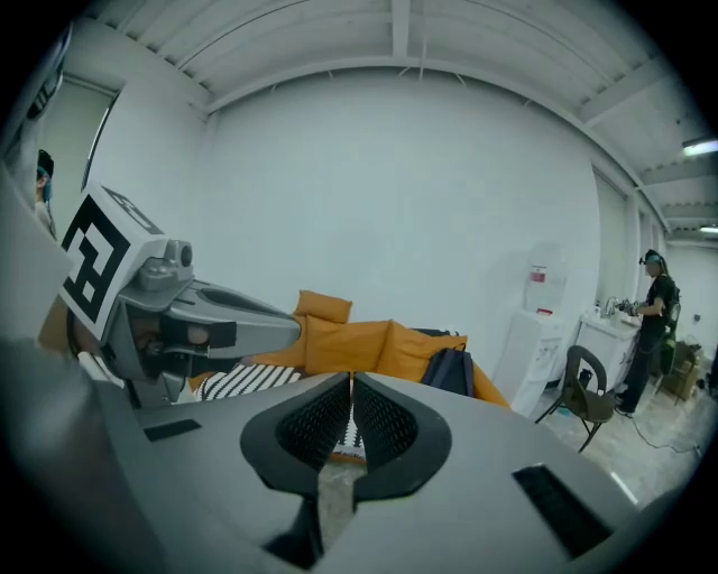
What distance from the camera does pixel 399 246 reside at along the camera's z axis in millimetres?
1052

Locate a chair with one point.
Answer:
(589, 404)

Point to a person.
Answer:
[653,326]

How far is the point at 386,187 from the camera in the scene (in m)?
1.006

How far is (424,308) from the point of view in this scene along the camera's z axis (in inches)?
42.75

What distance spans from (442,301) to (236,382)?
139.5 centimetres

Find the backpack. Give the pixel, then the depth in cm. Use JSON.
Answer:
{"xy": [448, 372], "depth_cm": 75.9}

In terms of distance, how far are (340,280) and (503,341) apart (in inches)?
50.78

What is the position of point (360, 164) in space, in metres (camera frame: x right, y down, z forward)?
(0.020, -0.819, 1.002)

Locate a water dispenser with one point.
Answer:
(534, 326)

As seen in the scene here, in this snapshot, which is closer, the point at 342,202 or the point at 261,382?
the point at 261,382

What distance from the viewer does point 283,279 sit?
3.920 feet

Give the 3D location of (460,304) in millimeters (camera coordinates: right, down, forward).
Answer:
(696, 128, 1043)

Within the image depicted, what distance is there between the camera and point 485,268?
3.223 feet

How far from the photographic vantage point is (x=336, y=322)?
1.058 m

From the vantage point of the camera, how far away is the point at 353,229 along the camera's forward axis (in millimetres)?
1078

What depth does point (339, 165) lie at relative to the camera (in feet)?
3.354

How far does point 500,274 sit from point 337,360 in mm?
1227

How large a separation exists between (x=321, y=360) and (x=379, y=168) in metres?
1.282

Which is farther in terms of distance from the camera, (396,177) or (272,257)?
(272,257)
